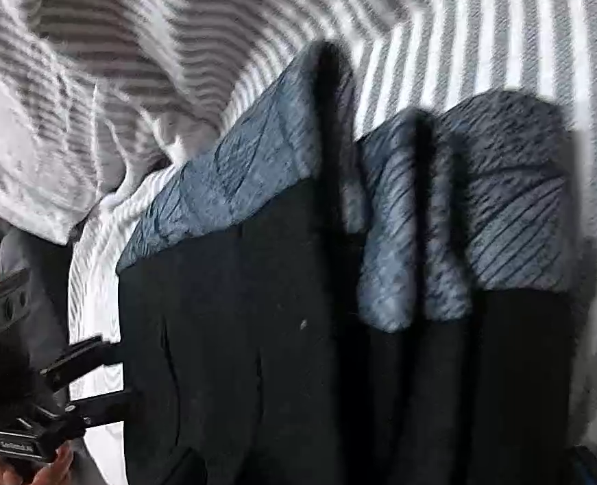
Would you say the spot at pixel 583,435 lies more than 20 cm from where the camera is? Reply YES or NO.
NO.
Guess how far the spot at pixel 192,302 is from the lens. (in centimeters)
14.8 cm.
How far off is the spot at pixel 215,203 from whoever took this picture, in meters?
0.129 m.
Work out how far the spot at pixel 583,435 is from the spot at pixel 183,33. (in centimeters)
28.5 cm.
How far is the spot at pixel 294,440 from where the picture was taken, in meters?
0.086 m.
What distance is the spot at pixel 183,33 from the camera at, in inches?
9.5 in.
